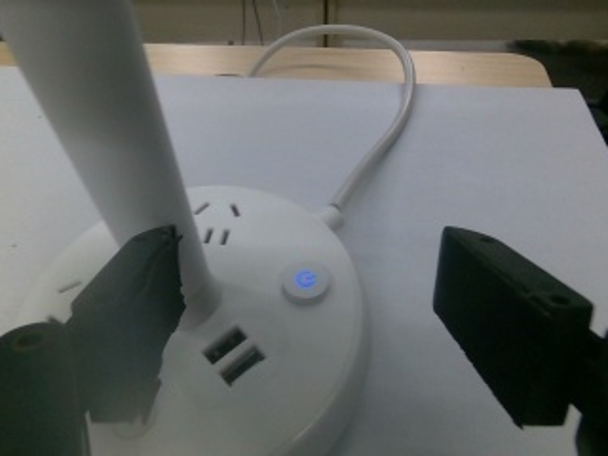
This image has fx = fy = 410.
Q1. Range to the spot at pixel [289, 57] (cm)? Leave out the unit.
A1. 34.9

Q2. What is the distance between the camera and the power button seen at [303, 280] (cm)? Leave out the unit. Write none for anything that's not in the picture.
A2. 13.2

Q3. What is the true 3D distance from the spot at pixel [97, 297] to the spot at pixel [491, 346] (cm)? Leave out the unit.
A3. 7.4

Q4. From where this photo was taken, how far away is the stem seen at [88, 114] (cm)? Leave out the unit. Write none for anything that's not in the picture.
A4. 7.4

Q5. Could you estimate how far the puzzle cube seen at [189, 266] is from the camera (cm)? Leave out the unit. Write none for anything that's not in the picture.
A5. none

